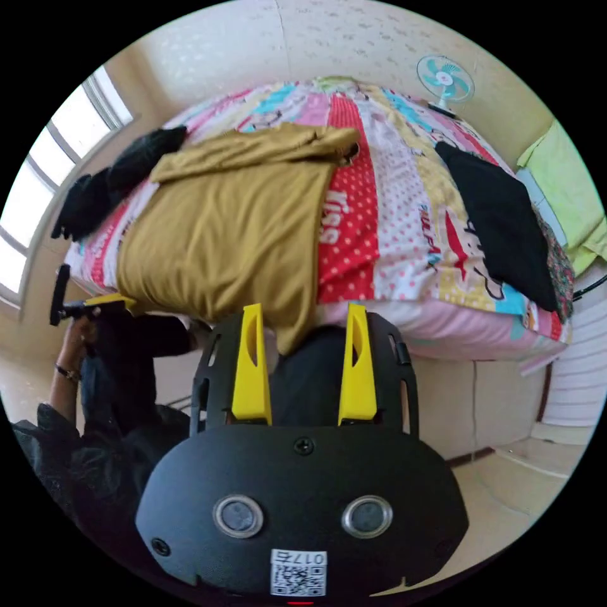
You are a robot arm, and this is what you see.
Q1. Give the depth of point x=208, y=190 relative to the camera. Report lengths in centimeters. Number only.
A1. 24

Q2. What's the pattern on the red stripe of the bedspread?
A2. White polka dots with lettering

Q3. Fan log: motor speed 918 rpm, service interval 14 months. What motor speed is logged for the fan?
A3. The fan's logged motor speed is 918 rpm.

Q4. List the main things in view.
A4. A bed with a multicolored cover, a mustard garment, black garments, a fan, a window, a yellow-green cloth, a person's arm and a black gripper with yellow fingers.

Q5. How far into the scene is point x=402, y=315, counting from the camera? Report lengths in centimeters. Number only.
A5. 19

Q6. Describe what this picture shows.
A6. A fisheye view from a gripper with yellow fingers facing a bed with several garments laid on a colorful bedspread, while a person in dark clothes holds another device at the left.

